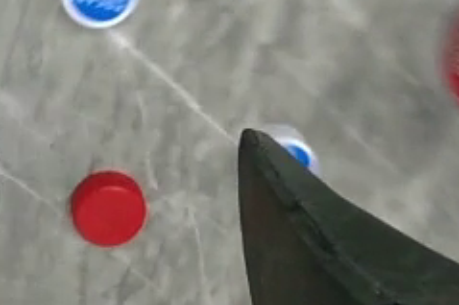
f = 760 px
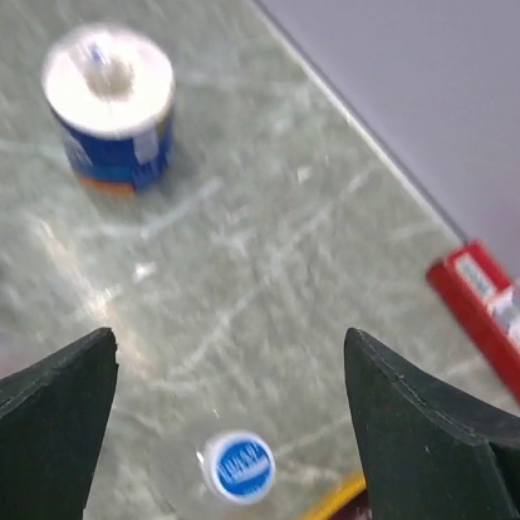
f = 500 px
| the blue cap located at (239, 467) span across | 3 centimetres |
